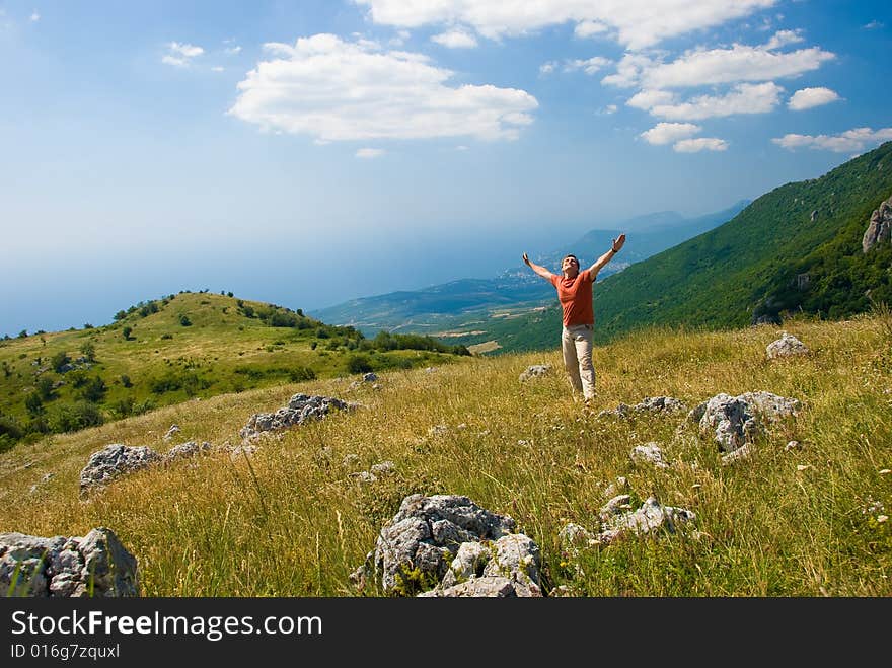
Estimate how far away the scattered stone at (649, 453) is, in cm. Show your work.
Opposite edges: (630, 455), (668, 464)
Actual span ≈ 41.4 cm
Span in pixels = √((668 - 630)² + (464 - 455)²) = 39 px
Focal length ≈ 470 px
Depth = focal length × actual span / span in pixels = 470 × 41.4 / 39 = 498.9 cm
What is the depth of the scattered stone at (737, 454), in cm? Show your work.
Opposite edges: (723, 463), (753, 446)
Actual span ≈ 33.9 cm
Span in pixels = √((753 - 723)² + (463 - 446)²) = 34 px
Depth = focal length × actual span / span in pixels = 470 × 33.9 / 34 = 468.6 cm
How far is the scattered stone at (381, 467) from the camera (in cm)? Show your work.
Opposite edges: (369, 471), (395, 465)
Actual span ≈ 32.1 cm
Span in pixels = √((395 - 369)² + (471 - 465)²) = 27 px
Depth = focal length × actual span / span in pixels = 470 × 32.1 / 27 = 558.8 cm
